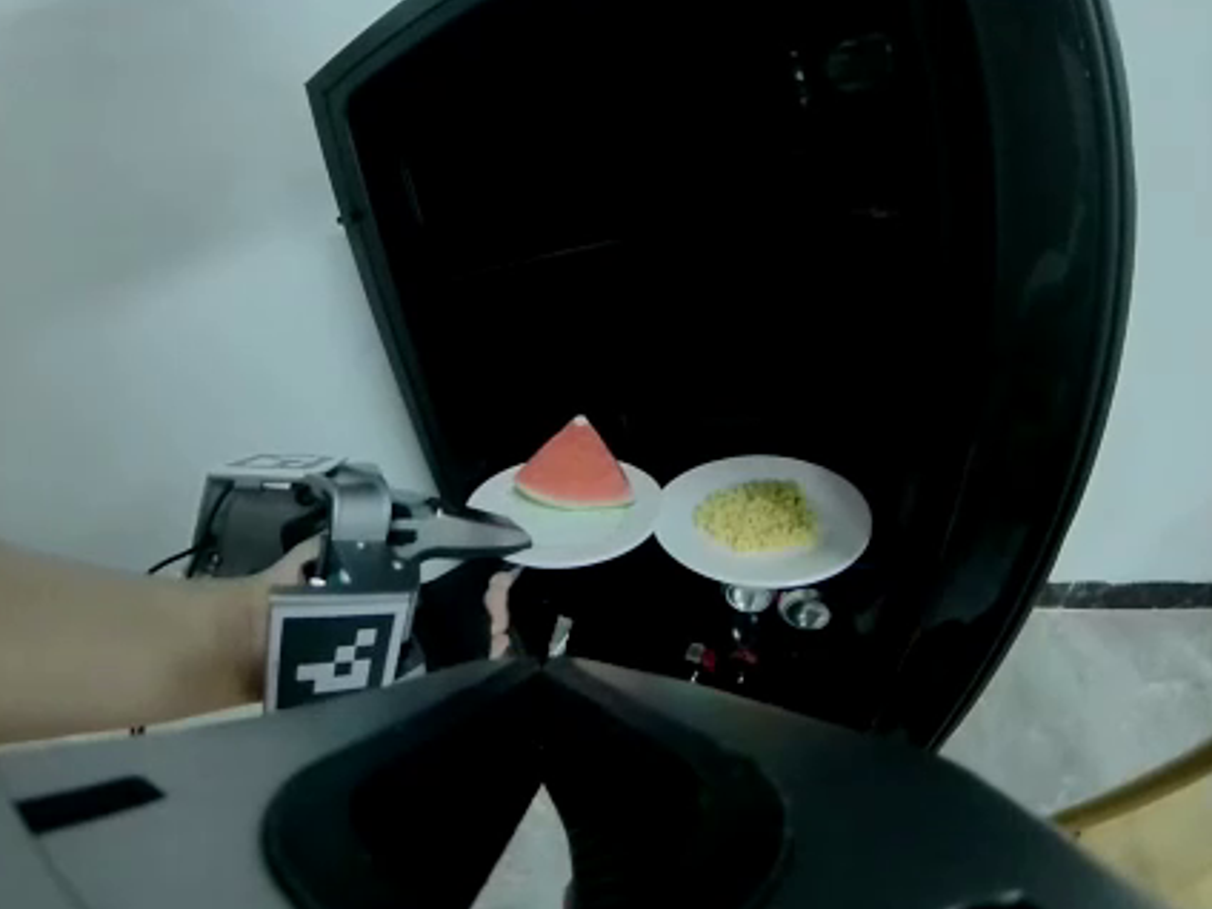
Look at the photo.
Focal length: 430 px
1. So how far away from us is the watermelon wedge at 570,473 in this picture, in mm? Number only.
322
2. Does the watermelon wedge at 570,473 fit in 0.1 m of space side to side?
yes
